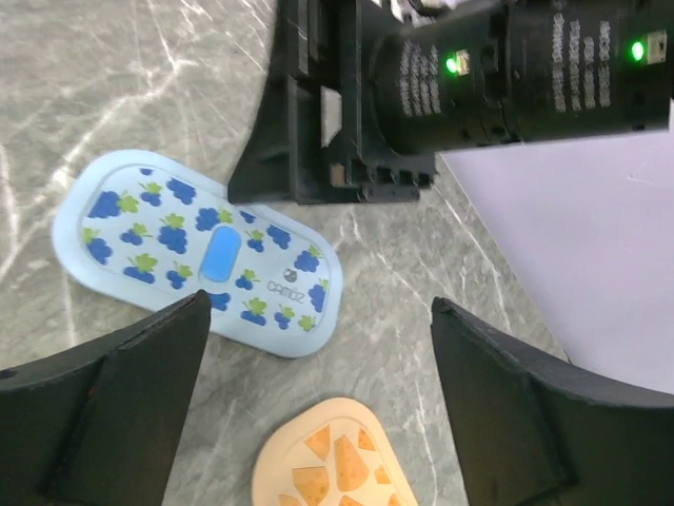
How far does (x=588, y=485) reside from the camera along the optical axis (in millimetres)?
61

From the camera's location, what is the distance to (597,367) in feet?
1.610

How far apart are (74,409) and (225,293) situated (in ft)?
0.632

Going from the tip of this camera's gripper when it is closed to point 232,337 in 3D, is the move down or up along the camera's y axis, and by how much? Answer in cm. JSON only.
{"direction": "down", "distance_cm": 3.4}

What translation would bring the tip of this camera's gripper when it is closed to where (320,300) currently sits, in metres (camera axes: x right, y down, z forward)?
(-0.005, 0.016, 0.159)

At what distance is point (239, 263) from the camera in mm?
278

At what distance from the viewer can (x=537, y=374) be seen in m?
0.080

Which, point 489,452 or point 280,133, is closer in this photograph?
point 489,452

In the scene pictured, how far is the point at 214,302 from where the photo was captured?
0.259 m

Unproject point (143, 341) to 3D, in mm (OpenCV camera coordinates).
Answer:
(-47, 21, 100)

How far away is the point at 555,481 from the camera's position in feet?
0.218

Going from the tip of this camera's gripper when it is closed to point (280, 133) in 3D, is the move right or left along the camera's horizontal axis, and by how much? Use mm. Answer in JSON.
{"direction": "left", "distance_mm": 21}

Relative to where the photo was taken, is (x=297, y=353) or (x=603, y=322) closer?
(x=297, y=353)

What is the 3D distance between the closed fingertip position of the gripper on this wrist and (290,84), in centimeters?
9.4

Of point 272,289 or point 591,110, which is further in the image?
point 272,289

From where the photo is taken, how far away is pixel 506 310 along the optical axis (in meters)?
0.435

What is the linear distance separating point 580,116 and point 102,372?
157mm

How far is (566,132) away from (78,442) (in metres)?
0.167

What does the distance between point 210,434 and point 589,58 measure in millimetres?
250

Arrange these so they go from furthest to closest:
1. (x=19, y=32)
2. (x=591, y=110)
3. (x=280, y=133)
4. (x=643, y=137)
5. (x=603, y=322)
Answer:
(x=603, y=322)
(x=643, y=137)
(x=19, y=32)
(x=280, y=133)
(x=591, y=110)

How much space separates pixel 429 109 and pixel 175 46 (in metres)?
0.259

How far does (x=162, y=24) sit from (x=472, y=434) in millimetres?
368

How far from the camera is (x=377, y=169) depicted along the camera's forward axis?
18.7 cm

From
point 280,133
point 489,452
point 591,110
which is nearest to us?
point 489,452

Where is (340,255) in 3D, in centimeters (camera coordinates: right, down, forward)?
(0.4, 0.0, 34.2)

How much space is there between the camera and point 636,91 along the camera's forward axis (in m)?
0.124

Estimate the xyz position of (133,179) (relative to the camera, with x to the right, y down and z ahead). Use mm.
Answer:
(-128, -48, 260)
